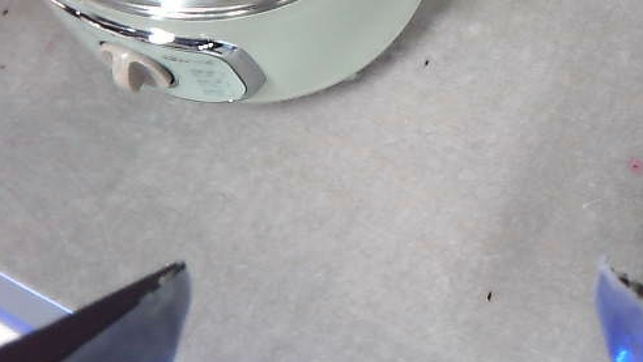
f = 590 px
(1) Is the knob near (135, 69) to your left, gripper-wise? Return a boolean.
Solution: true
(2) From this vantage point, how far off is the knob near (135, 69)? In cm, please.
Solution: 31.6 centimeters
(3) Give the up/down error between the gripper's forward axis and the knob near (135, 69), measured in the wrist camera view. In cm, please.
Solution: up 0.5 centimeters
